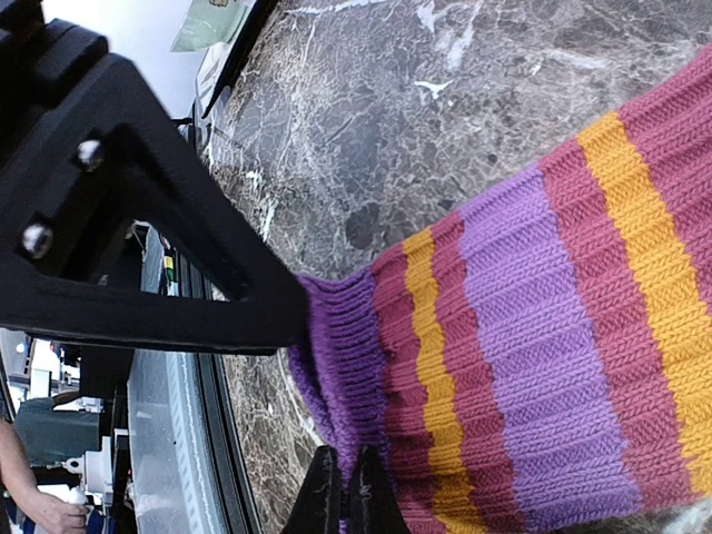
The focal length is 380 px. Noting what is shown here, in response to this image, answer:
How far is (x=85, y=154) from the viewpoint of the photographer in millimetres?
64

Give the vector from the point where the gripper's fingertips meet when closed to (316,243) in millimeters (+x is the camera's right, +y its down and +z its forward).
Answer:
(-12, -62, 54)

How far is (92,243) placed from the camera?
0.093 m

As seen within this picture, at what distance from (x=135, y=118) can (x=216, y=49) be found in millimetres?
446

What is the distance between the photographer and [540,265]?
6.5cm

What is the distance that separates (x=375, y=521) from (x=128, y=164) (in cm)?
9.8

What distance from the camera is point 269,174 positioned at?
202 mm

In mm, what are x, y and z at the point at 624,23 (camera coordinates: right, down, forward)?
(64, -56, 58)

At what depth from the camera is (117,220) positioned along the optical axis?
9.8 centimetres

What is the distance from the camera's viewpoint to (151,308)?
0.072 m

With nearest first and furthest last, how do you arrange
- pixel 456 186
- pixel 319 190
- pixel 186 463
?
pixel 456 186 → pixel 319 190 → pixel 186 463

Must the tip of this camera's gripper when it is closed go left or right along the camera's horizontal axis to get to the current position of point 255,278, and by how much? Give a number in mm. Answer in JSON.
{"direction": "left", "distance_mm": 21}

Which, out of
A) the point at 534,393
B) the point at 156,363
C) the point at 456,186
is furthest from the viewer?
the point at 156,363

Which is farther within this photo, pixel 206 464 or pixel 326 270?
pixel 206 464

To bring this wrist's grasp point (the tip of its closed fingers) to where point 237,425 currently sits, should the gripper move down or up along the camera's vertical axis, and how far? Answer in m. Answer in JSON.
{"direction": "down", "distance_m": 0.030}

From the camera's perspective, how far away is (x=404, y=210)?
111mm

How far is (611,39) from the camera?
61mm

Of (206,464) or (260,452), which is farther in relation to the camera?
(206,464)

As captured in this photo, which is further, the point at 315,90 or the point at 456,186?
the point at 315,90

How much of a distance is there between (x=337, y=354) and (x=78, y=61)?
9.4 centimetres

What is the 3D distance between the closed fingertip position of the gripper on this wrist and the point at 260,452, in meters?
0.080

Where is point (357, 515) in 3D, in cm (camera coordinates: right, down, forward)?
(0.2, 4.9, 6.5)

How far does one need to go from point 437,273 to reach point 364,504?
5.3cm

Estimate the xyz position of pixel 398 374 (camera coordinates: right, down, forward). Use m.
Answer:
(0.013, 0.025, 0.088)

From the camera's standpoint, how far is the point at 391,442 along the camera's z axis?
0.277 ft

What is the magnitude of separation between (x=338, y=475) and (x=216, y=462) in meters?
0.166

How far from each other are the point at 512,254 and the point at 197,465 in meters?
0.237
